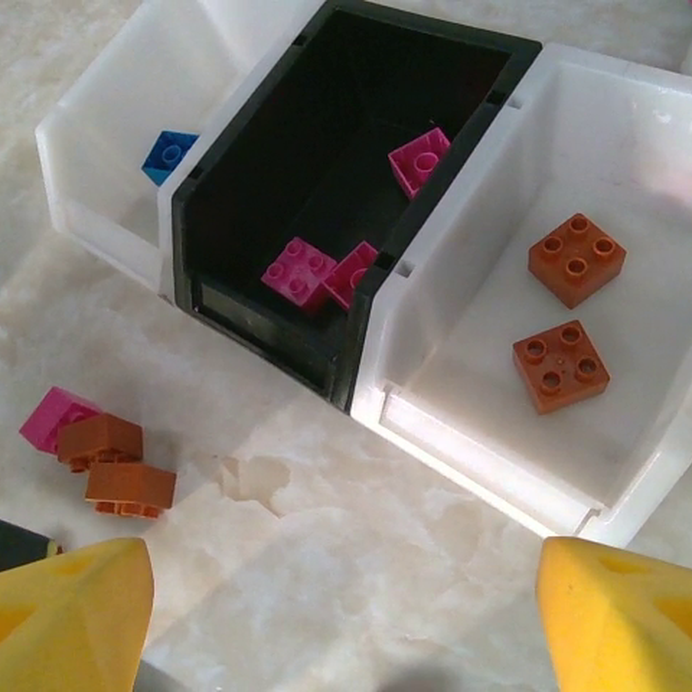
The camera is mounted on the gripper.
If I widen the canvas only on the side opposite where the blue lego at 173,144 lies relative to the gripper, do I extend the right or left edge?
(A) left (B) right
B
Which vertical line of a 3x3 composition grid lies closer to the pink lego at 61,407: left or right?
(A) left (B) right
A
If the arm must stay on the far side of the orange lego at 577,258 from the blue lego at 173,144, which side of the orange lego at 577,258 should it be on, right or left?
(A) left (B) right
B
